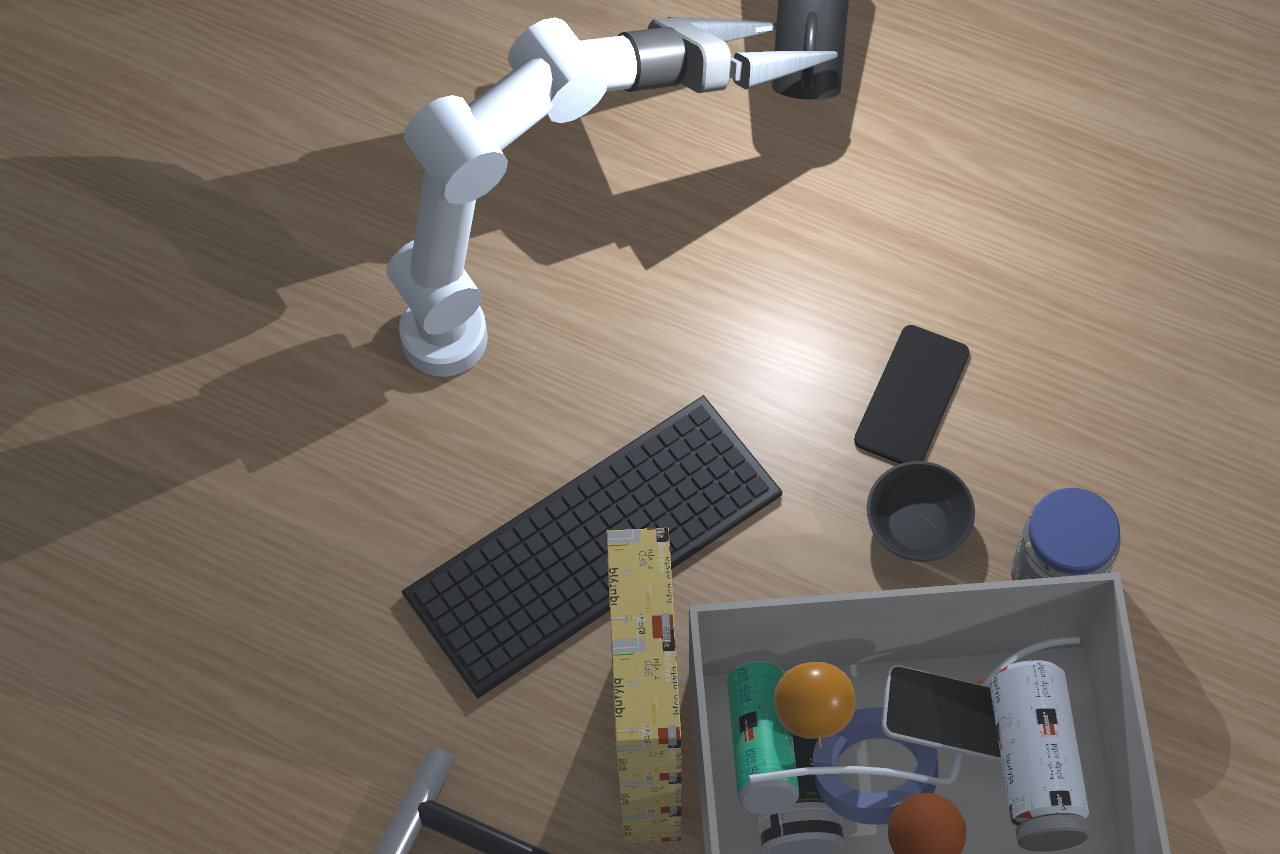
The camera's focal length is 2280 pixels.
Q1. So how far away from us is the phone located at 911,395 in this picture (meters)? Leave out the unit.
A1. 2.27

Q2. For this image, is the camera closer to the surface at 516,759 or not, when compared with the box located at 645,684? Return a boolean.
A2. false

Q3. The jar located at 1040,756 is how far from the phone located at 911,395 (meters)? Leave out the unit.
A3. 0.47

Q4. Is the camera more than 0.9 meters away from the surface at 865,473? Return a boolean.
A4. true

Q5. Could you estimate how far the jar located at 1040,756 is from the camera (meters)? Leave out the unit.
A5. 1.92

Q6. Tell me the distance from the viewpoint to the bowl located at 920,511. (in meters) Leave out the unit.
A6. 2.22

Q7. Less than 5 meters from the camera: is that where the surface at 384,107 is? Return a boolean.
A7. true

Q8. What's the camera's distance to the surface at 821,145 (meters)? Leave out the unit.
A8. 2.41

